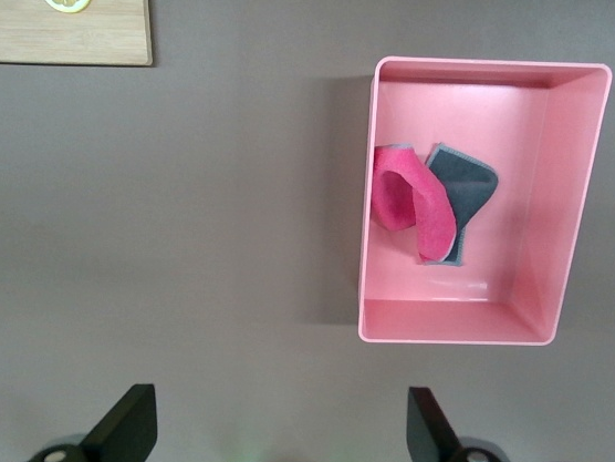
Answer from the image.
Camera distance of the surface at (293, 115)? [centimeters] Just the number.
54.2
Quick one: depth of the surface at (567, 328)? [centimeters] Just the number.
61.3
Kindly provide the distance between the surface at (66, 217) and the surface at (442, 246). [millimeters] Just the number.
496
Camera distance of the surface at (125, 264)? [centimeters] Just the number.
60.0
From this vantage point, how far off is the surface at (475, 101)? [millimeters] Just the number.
531
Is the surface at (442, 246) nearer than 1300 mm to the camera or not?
yes
